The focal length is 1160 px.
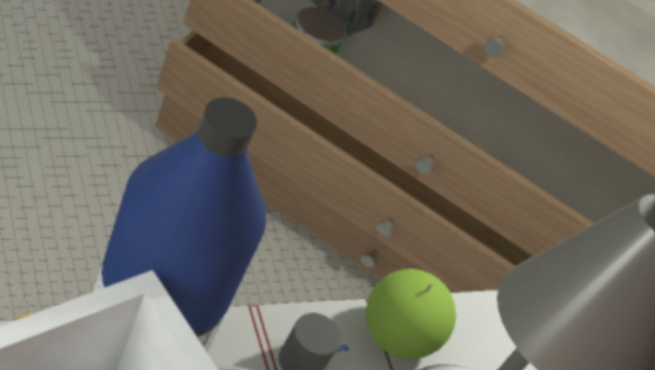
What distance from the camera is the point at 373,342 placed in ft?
3.177

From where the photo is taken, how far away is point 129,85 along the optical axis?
2.038m

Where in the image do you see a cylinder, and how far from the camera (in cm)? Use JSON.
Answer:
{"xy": [310, 348], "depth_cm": 88.9}

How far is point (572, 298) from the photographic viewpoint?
0.616 meters

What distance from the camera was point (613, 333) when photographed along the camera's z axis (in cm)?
60.9

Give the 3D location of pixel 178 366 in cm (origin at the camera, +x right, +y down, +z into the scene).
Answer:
(-8.4, 10.2, 64.6)

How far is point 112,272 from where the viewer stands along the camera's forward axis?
0.707 meters

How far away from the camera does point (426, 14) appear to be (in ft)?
5.018

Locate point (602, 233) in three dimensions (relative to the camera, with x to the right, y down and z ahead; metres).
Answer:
(0.143, 0.025, 0.617)

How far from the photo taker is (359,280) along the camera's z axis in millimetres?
1926

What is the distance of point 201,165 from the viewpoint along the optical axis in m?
0.644
